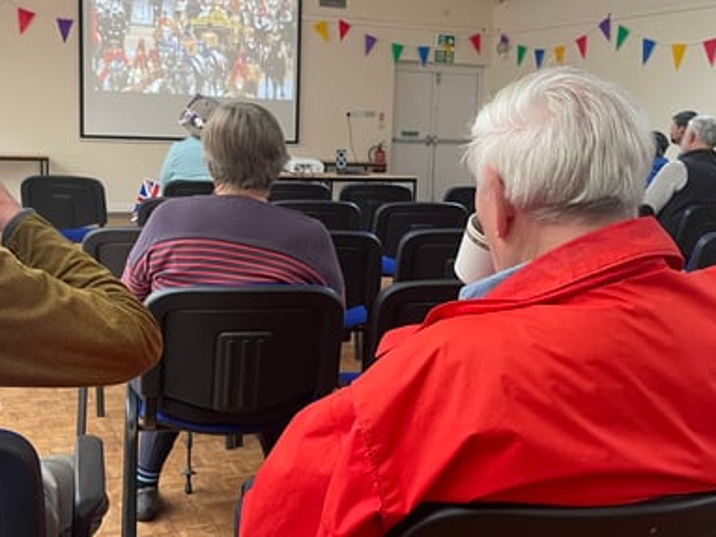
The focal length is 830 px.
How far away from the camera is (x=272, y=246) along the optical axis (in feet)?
6.91

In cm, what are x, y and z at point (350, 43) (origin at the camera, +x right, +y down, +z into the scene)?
(-9, -263, 972)

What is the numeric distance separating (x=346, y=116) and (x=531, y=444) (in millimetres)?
9304

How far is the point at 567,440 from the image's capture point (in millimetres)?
819

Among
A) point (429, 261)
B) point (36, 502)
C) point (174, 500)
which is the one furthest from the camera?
point (429, 261)

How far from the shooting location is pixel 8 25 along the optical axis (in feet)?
27.0

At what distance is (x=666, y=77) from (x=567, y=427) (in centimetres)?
832

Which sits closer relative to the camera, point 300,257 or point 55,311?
point 55,311

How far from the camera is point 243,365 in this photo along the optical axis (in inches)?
76.1

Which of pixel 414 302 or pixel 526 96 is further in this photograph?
pixel 414 302

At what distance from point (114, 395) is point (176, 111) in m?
5.85

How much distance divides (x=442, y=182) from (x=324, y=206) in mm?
7074

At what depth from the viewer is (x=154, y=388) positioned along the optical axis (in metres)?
1.95

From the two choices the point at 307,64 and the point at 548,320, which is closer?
the point at 548,320

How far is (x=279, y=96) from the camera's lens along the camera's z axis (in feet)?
31.1

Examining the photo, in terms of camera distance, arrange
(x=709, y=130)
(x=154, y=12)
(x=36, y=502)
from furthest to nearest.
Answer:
(x=154, y=12)
(x=709, y=130)
(x=36, y=502)

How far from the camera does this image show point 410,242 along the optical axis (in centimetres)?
311

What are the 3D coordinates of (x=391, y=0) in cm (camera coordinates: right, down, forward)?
(40, -318, 984)

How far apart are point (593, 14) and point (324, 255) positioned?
7.85 m

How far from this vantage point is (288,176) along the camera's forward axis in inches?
313

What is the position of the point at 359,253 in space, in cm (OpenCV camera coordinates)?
(1, -5, 301)

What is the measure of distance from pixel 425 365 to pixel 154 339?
546mm

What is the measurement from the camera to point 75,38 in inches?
334
